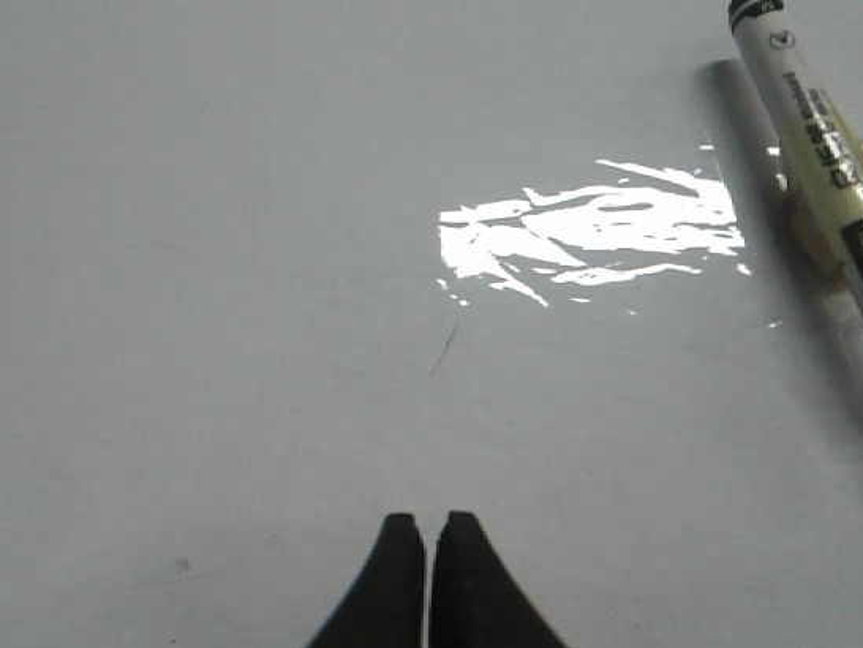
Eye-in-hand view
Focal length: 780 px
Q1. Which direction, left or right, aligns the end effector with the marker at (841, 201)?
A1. right

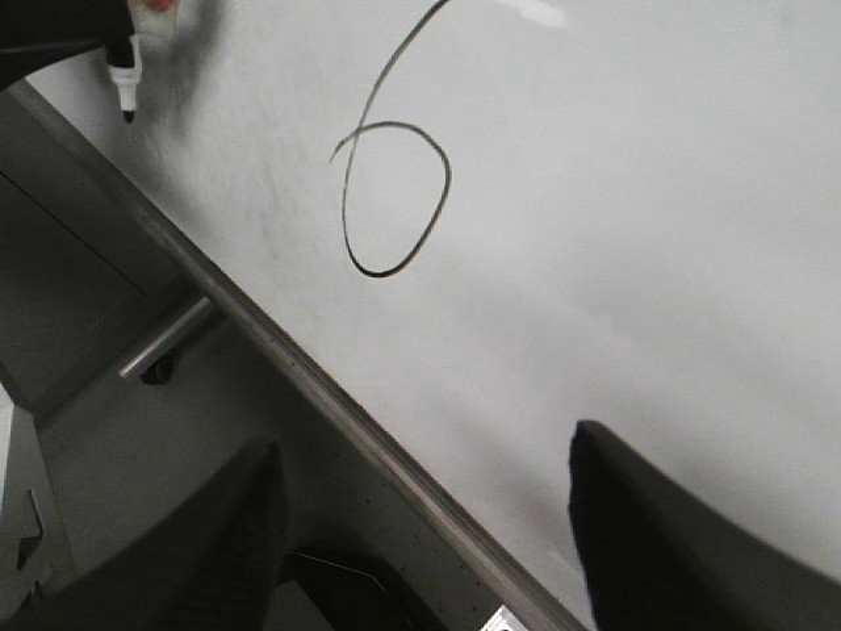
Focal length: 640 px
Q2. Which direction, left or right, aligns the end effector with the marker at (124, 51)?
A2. left

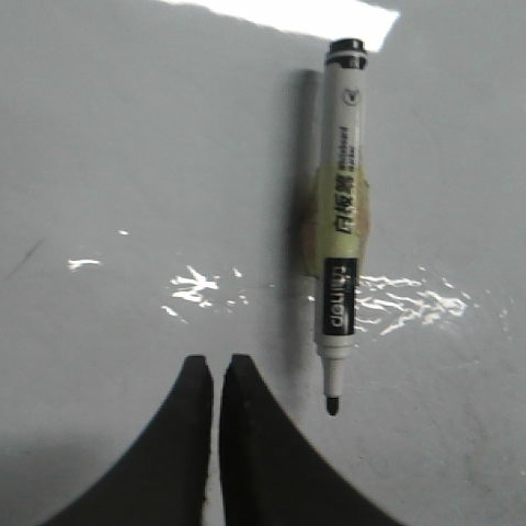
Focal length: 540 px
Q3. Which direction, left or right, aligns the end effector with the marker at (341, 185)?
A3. right

